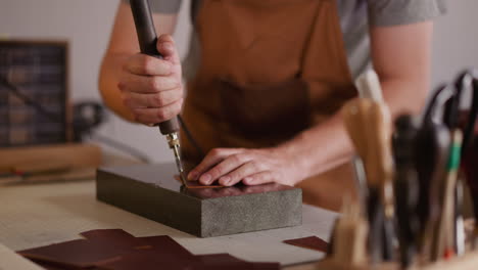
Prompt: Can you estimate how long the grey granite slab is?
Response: The longest side of the grey granite slab is approximately 0.30 meters.

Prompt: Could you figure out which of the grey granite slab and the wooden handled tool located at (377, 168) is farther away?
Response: Comparing the grey granite slab with the wooden handled tool located at (377, 168), the object at greater depth is the grey granite slab.

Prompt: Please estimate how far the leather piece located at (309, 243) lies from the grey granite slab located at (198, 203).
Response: The leather piece located at (309, 243) and the grey granite slab located at (198, 203) sit about 0.17 meters from each other.

